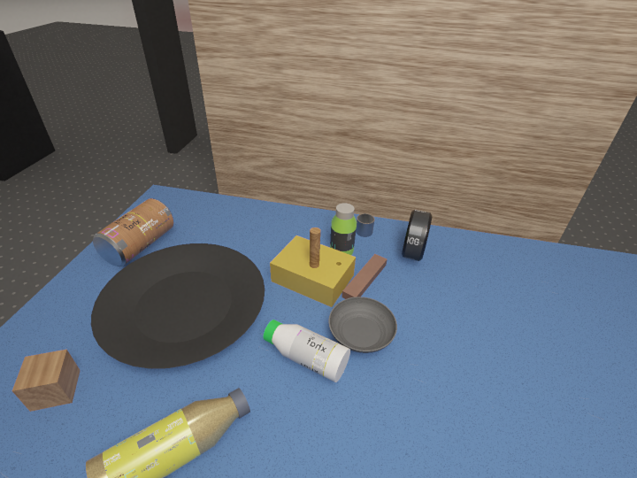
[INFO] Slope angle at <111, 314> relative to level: 21°
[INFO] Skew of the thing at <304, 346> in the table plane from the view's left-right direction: 29°
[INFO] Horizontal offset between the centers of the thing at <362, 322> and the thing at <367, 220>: 24cm
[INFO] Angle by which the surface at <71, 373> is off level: 90°
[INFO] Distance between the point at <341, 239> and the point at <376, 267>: 8cm
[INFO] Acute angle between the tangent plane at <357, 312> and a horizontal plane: 34°
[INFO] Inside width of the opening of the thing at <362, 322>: 9cm
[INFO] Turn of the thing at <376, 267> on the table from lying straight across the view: 56°
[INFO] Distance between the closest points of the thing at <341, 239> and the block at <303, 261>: 3cm
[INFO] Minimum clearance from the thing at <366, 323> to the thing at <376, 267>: 1cm
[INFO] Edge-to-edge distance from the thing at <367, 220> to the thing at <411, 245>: 6cm
